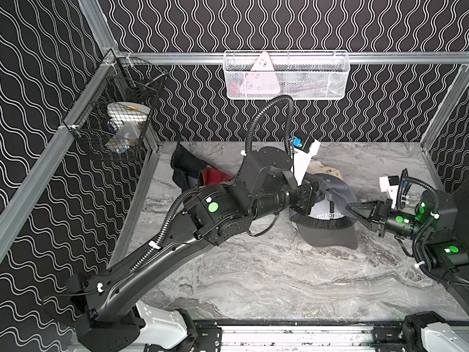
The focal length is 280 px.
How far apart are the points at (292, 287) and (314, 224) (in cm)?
21.4
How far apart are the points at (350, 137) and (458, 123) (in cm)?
40.3
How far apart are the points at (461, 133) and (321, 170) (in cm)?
52.7
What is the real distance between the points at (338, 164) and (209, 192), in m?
0.810
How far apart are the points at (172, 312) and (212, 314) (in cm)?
20.6
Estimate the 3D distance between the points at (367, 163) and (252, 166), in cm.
86.0
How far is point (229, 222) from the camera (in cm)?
41.3
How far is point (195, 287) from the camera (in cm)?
85.6
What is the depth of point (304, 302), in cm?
83.1
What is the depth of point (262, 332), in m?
0.794
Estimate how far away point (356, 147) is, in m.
1.222
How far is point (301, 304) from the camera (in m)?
0.824
